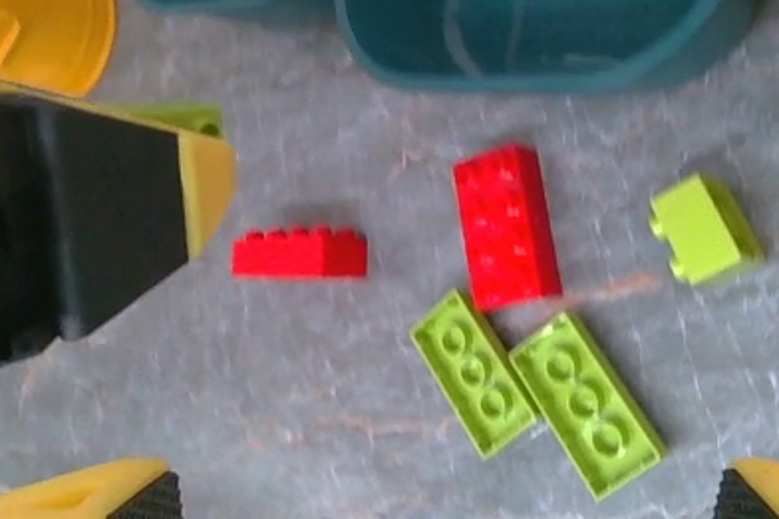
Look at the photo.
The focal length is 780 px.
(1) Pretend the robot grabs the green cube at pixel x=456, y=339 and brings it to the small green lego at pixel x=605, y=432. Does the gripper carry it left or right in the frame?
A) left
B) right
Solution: B
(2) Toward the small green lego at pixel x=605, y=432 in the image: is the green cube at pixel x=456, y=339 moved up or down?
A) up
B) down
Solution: B
